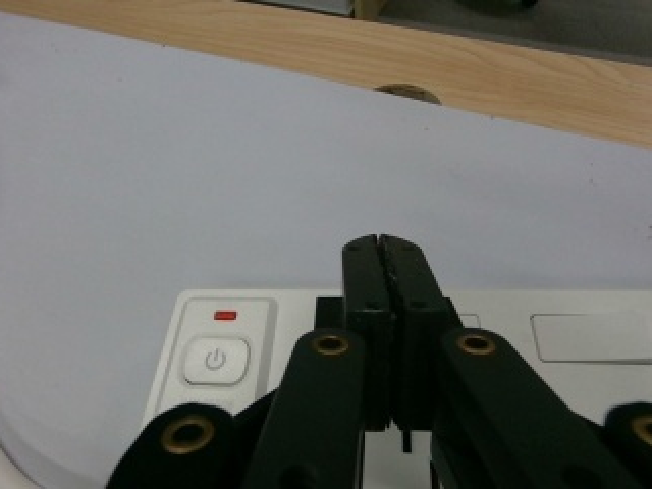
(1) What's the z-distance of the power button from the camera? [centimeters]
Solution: Roughly 12.4cm
